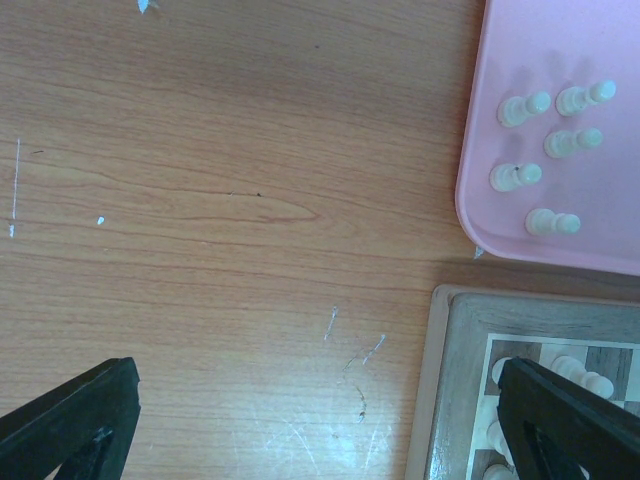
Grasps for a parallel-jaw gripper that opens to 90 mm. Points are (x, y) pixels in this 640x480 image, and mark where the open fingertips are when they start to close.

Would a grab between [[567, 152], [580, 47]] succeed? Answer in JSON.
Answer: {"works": false, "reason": "blocked"}

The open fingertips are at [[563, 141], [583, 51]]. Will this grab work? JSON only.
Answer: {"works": false, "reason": "blocked"}

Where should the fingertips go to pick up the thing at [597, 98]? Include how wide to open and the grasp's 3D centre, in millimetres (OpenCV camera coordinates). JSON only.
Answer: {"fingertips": [[543, 89], [599, 113]], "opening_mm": 39, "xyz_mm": [145, -80, 219]}

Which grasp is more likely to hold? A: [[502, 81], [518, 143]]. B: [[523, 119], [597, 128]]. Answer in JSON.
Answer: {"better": "A", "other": "finger_hits_object"}

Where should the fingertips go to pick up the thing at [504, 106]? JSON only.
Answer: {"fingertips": [[503, 79], [521, 144]]}

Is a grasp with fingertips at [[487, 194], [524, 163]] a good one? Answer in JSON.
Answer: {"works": true}

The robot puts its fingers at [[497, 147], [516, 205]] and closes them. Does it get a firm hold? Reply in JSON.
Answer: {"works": true}

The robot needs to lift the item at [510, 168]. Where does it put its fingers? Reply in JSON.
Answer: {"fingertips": [[501, 146], [505, 209]]}

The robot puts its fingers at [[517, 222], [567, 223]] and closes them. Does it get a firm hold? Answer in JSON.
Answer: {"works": true}

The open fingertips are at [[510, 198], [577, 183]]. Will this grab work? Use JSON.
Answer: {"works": false, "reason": "misses"}

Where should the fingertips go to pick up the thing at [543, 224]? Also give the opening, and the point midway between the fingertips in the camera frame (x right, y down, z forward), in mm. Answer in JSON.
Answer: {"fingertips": [[509, 224], [575, 212]], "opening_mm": 44, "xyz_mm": [130, -14, 223]}

